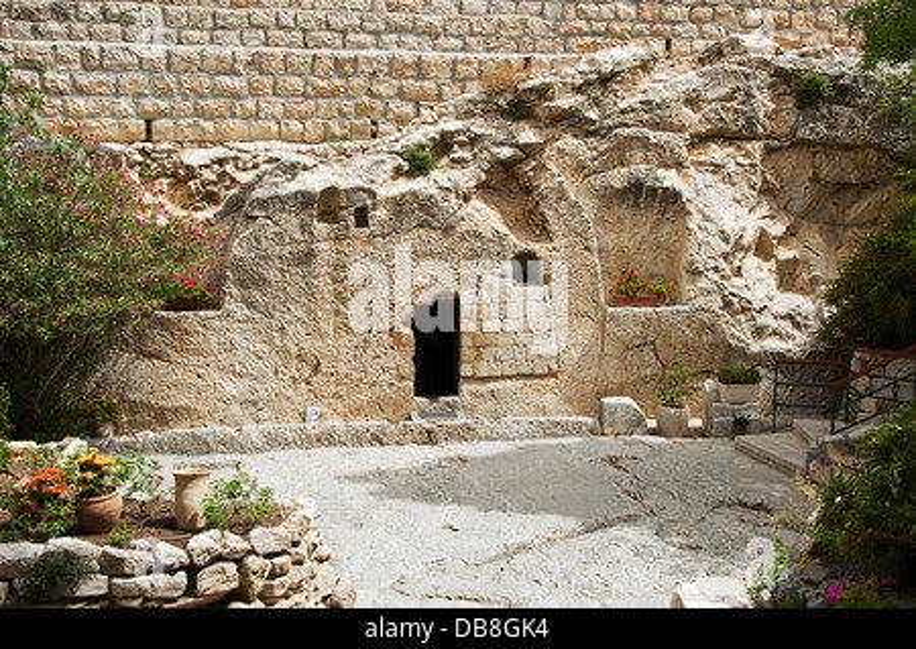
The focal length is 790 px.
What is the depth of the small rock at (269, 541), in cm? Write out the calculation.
Endpoints: (248, 541), (291, 541)
True span ≈ 30.2 cm
Apparent span = 291 - 248 = 43 px
Depth = focal length × true span / apparent span = 790 × 30.2 / 43 = 554.8 cm
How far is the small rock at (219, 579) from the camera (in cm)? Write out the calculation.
Endpoints: (194, 581), (239, 574)
True span ≈ 30.1 cm
Apparent span = √((239 - 194)² + (581 - 574)²) = 46 px
Depth = focal length × true span / apparent span = 790 × 30.1 / 46 = 516.9 cm
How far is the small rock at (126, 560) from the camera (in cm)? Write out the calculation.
Endpoints: (99, 560), (152, 566)
True span ≈ 35.0 cm
Apparent span = √((152 - 99)² + (566 - 560)²) = 53 px
Depth = focal length × true span / apparent span = 790 × 35.0 / 53 = 521.7 cm
